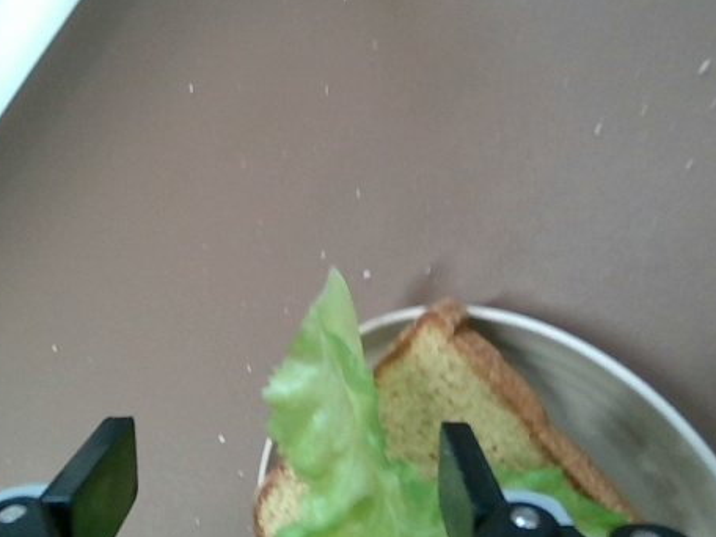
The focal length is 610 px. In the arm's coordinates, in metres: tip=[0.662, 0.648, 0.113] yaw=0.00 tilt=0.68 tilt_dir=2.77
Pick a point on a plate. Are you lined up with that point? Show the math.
Plate: pixel (599, 402)
Going straight down, the gripper lands at: (337, 427)
Error right in the image ≈ 0.056 m
Error up in the image ≈ 0.001 m
Image right, in the arm's axes = (cos(yaw), sin(yaw)) = (cos(0.00), sin(0.00)) = (1.000, 0.000)
Image up, in the arm's axes = (-sin(yaw), cos(yaw)) = (0.000, 1.000)
Move = error right × image right + error up × image up = 0.056 × (1.000, 0.000) + 0.001 × (0.000, 1.000) = (0.056, 0.001) m
Goal = tip + move = (0.662, 0.648) + (0.056, 0.001) = (0.718, 0.649) m
Distance to move = √(0.056² + 0.001²) = 0.056 m
Lined up (within 0.02 m)? 0.056 ≥ 0.02, so no
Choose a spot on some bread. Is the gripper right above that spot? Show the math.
Bread: pixel (442, 374)
Going straight down, the gripper lands at: (337, 427)
Error right in the image ≈ 0.011 m
Error up in the image ≈ 0.011 m
Image right, in the arm's axes = (cos(yaw), sin(yaw)) = (cos(0.00), sin(0.00)) = (1.000, 0.000)
Image up, in the arm's axes = (-sin(yaw), cos(yaw)) = (0.000, 1.000)
Move = error right × image right + error up × image up = 0.011 × (1.000, 0.000) + 0.011 × (0.000, 1.000) = (0.011, 0.011) m
Goal = tip + move = (0.662, 0.648) + (0.011, 0.011) = (0.673, 0.659) m
Distance to move = √(0.011² + 0.011²) = 0.016 m
Lined up (within 0.02 m)? 0.016 < 0.02, so yes
